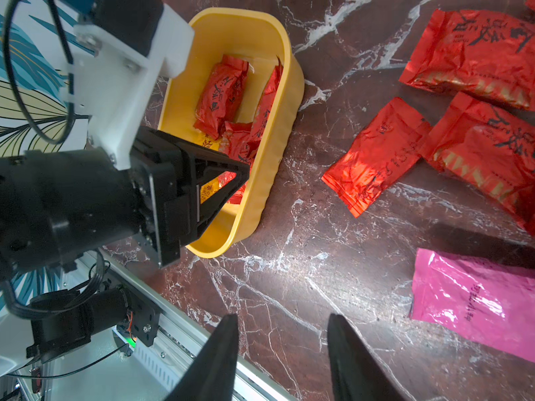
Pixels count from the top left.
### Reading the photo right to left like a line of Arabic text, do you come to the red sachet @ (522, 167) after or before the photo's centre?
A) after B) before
B

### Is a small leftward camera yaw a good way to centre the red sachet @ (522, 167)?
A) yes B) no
B

